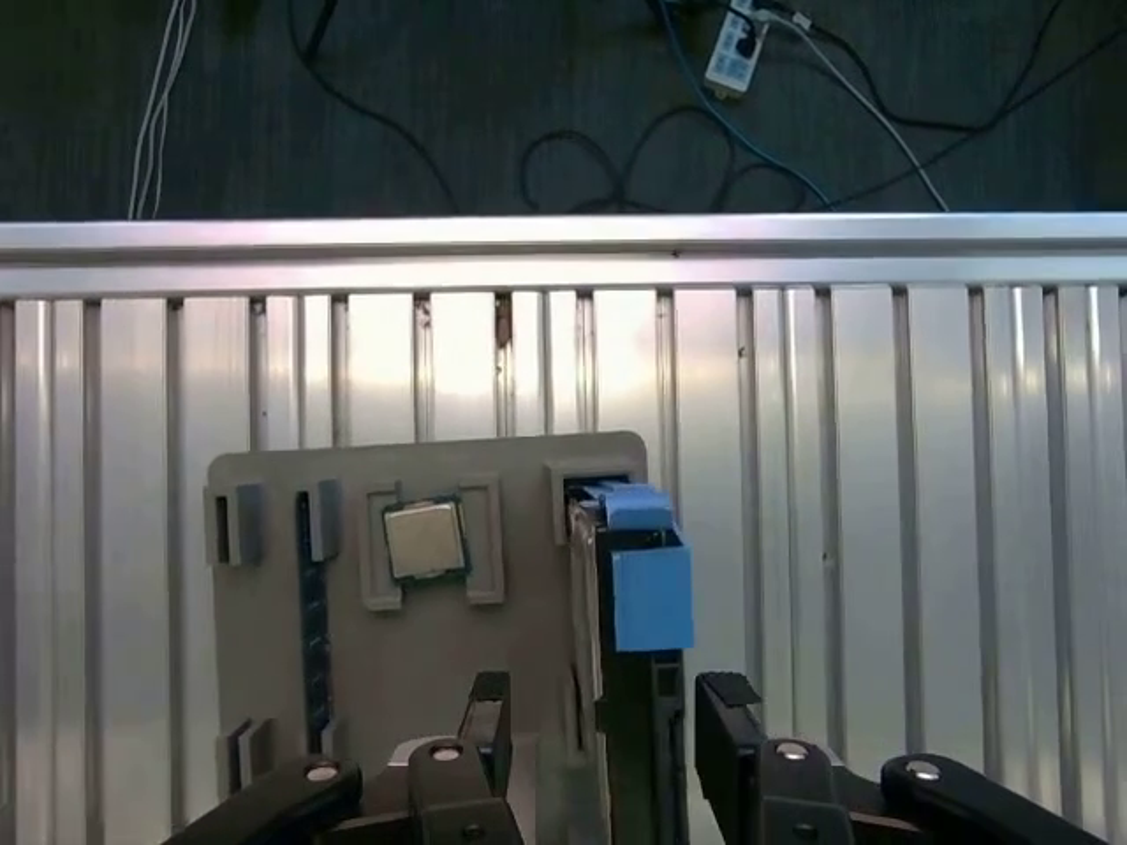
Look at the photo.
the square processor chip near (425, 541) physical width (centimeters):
3.4
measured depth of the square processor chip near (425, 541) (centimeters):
31.7
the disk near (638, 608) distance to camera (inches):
7.1
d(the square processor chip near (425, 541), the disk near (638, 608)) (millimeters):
159
